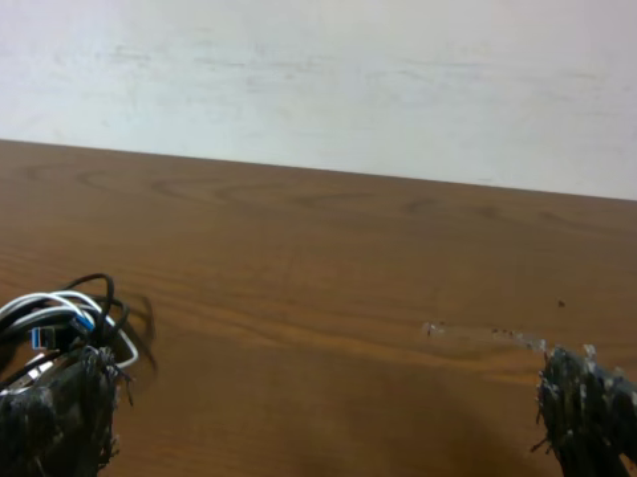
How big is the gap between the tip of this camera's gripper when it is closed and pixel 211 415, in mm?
206

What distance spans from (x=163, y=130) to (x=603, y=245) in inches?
22.73

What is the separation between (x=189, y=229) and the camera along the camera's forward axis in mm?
465

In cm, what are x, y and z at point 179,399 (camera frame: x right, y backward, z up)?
(-9.1, -28.2, -10.6)

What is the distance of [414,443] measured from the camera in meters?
0.26

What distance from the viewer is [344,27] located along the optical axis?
51.4 centimetres

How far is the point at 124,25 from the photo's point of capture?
0.56m

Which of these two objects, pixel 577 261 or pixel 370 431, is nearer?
pixel 370 431

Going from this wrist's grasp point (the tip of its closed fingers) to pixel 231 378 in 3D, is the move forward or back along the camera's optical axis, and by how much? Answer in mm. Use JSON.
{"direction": "forward", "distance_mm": 202}

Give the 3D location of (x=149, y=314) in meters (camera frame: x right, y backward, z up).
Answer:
(-0.138, -0.351, -0.062)

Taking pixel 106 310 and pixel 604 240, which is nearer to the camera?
pixel 106 310

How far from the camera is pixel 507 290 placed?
38.5 cm

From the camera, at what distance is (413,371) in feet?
1.00

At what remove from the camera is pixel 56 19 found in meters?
0.58

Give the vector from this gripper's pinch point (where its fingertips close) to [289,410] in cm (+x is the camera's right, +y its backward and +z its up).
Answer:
(-1.8, -18.3, -7.6)

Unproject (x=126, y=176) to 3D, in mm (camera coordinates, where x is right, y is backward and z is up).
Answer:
(-259, -579, 83)

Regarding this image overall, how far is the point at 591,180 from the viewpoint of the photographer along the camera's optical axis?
1.779 feet

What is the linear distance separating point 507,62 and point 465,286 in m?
0.28

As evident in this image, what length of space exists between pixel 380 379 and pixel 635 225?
0.39m

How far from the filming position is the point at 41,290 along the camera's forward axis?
0.37 metres

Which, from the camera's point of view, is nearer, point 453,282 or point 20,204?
point 453,282

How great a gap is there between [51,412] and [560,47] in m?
0.57

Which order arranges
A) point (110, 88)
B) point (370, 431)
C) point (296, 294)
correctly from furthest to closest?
point (110, 88) > point (296, 294) > point (370, 431)

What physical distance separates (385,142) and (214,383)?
0.39m

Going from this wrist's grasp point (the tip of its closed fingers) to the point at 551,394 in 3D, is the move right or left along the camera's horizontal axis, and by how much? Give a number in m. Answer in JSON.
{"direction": "right", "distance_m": 0.050}

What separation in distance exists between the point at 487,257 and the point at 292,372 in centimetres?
23.8

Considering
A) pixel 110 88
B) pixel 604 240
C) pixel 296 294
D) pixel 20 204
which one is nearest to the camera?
pixel 296 294
